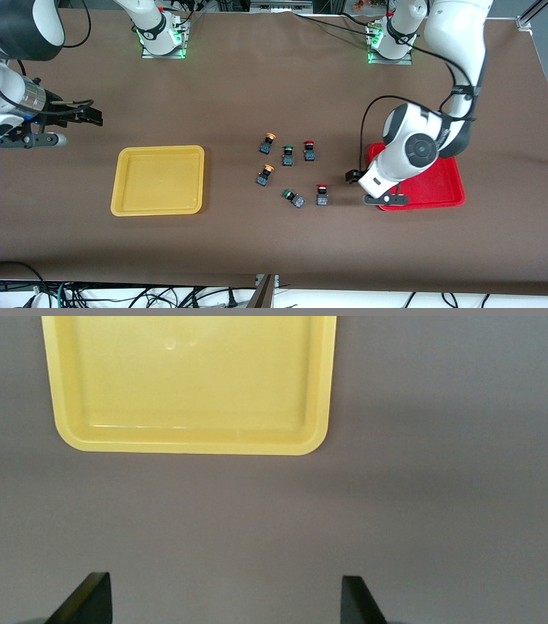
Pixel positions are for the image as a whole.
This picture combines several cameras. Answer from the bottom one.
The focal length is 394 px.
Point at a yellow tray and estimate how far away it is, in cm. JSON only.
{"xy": [193, 337], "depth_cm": 47.5}
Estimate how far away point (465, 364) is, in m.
0.487
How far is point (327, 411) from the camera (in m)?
0.484
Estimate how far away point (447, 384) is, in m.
0.494
